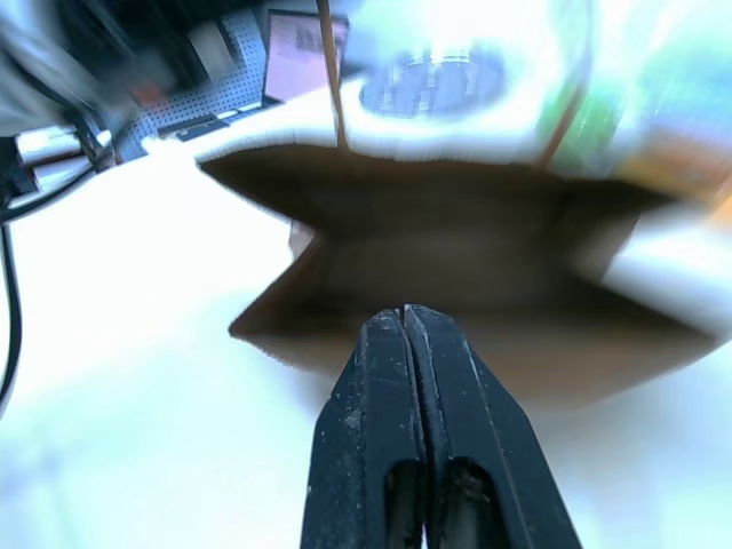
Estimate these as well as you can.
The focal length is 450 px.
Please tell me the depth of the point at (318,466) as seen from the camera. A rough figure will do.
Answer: Close to 6 centimetres.
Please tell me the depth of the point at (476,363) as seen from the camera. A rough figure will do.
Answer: Close to 7 centimetres.
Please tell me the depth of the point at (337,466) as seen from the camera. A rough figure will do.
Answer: Close to 6 centimetres.
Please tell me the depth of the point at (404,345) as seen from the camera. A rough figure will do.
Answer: Close to 8 centimetres.
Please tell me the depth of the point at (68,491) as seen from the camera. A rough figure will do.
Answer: Close to 27 centimetres.
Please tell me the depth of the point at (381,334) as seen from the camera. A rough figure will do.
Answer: Close to 8 centimetres.
